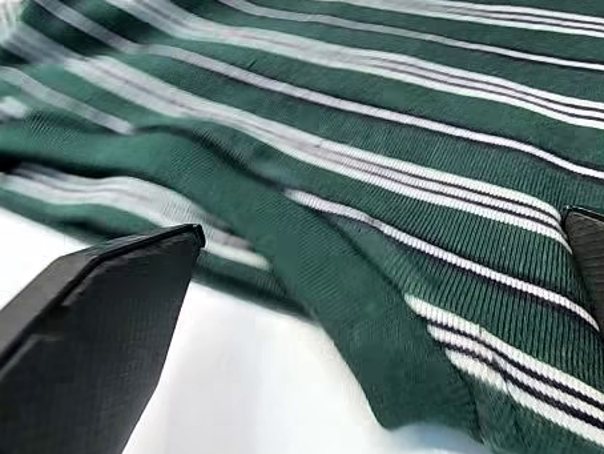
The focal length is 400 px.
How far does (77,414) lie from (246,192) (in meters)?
0.074

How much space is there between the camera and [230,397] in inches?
4.24

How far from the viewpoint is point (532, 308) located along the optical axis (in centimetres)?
8.3

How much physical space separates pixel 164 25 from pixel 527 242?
176 mm

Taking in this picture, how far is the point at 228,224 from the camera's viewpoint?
0.116m

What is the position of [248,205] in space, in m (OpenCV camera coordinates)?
(-0.015, -0.006, 0.120)

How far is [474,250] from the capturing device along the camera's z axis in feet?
0.305

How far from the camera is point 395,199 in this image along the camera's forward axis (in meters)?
0.108

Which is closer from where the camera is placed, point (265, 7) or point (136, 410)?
point (136, 410)

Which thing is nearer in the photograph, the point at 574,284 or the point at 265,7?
the point at 574,284

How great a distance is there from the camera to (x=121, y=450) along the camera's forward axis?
0.256ft

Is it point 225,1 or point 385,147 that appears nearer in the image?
point 385,147

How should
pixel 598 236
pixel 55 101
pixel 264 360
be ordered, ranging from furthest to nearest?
1. pixel 55 101
2. pixel 264 360
3. pixel 598 236

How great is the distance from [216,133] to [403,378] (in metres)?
0.100

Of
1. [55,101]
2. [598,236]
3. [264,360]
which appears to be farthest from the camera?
[55,101]

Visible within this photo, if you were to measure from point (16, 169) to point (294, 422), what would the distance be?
0.456ft

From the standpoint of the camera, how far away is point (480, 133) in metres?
0.118

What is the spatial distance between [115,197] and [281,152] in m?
0.052

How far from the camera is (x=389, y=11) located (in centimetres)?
15.8

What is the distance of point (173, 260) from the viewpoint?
9.1 centimetres

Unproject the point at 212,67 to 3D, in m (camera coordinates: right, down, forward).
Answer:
(-0.035, -0.063, 0.162)

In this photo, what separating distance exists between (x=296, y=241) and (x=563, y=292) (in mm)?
65

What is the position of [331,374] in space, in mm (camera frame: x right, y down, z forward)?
(8, 38, 106)
